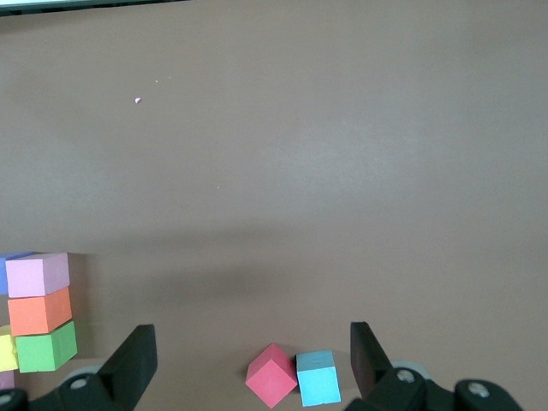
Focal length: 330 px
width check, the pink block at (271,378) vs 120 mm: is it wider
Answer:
nope
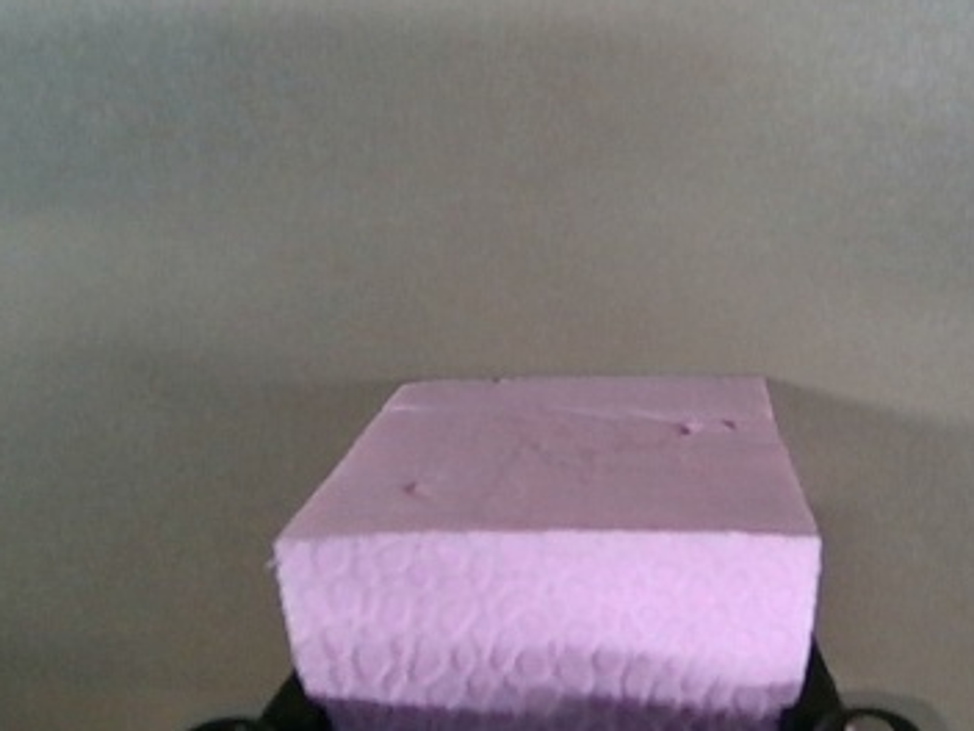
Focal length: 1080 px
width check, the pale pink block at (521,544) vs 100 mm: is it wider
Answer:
nope
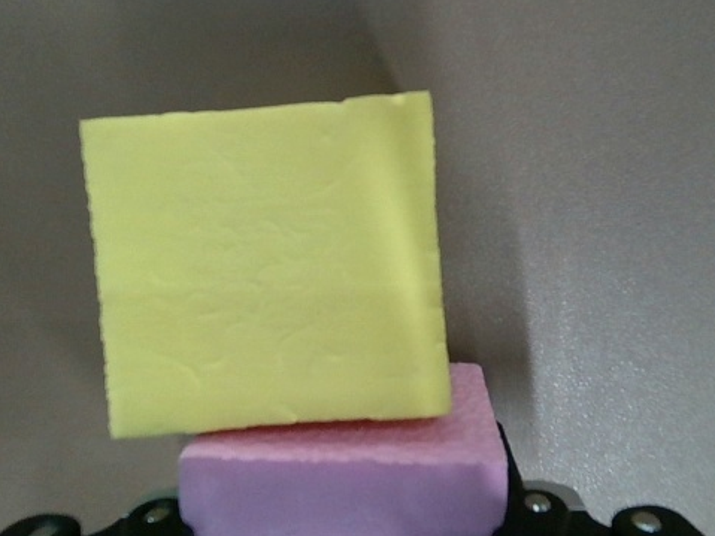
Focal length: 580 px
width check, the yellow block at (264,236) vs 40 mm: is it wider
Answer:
yep
